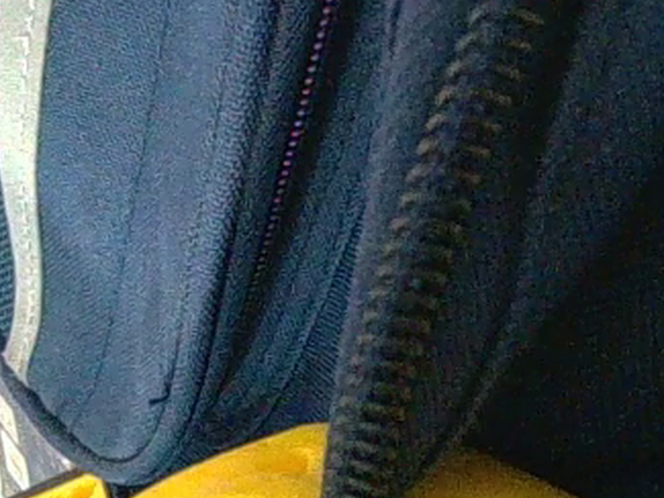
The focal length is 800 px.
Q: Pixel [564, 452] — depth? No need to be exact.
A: 0.08 metres.
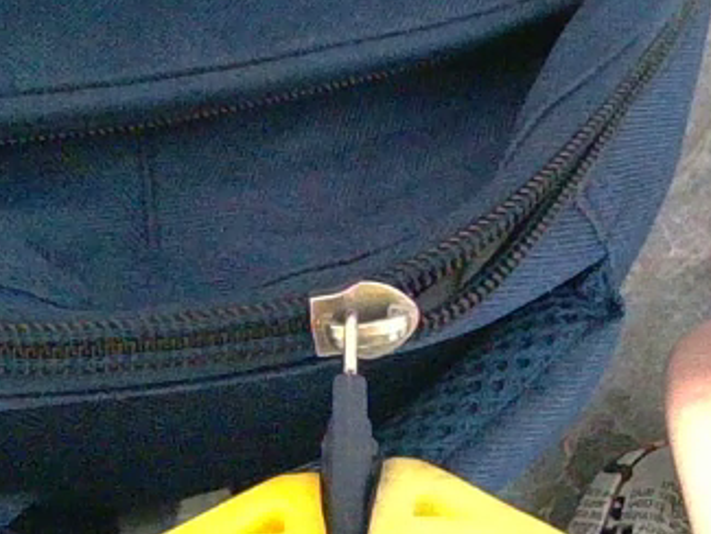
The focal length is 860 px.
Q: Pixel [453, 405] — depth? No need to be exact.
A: 0.14 metres.
